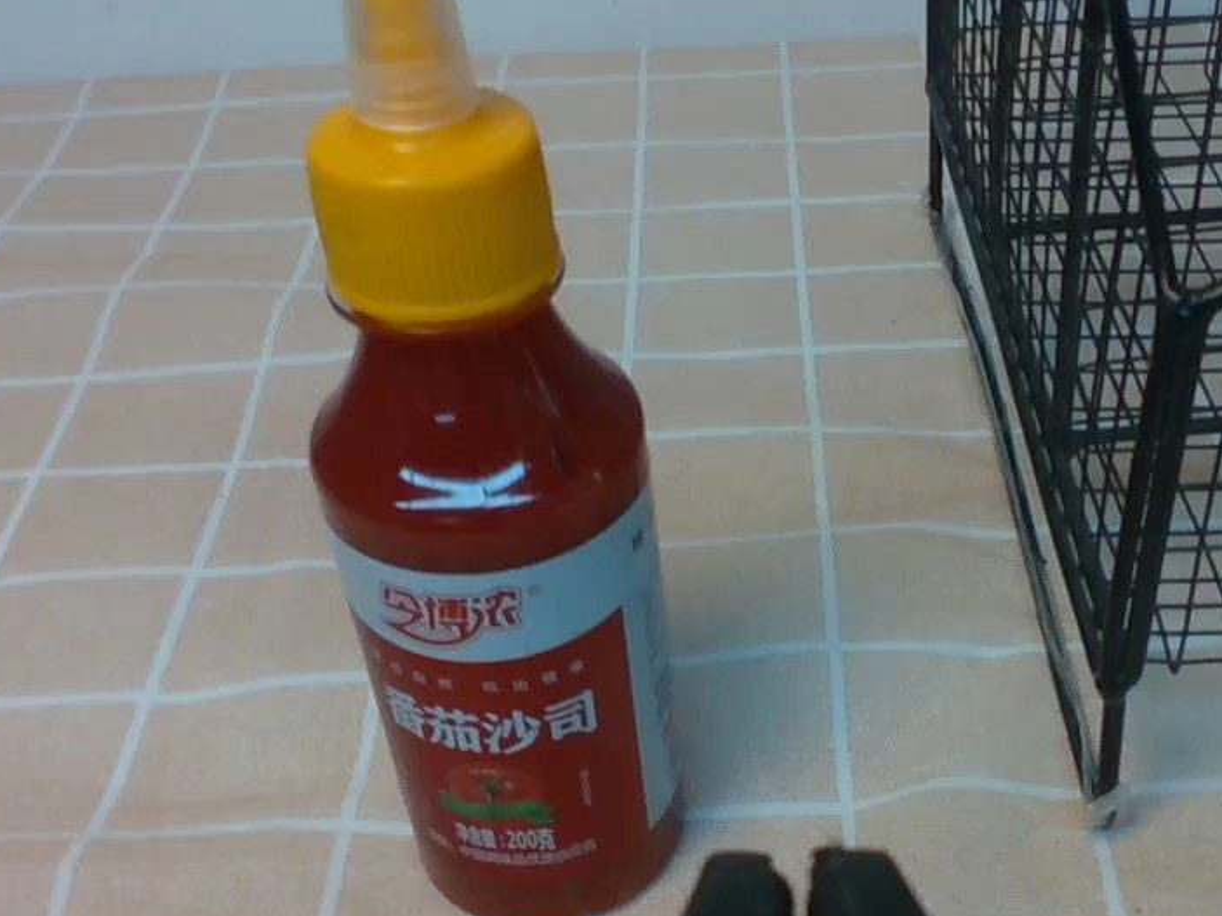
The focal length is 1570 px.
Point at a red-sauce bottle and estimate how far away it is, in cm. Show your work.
Pixel: (499, 557)
Edges: (311, 443), (641, 410)
Size in the image = sqrt((641 - 311)**2 + (443 - 410)**2) = 332 px
Real size ~ 4.8 cm
Distance from the camera = focal length * real size / size in the image = 1570 * 4.8 / 332 = 22.7 cm
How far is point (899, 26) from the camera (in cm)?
55.0
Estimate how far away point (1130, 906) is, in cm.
27.8
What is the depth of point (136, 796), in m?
0.30
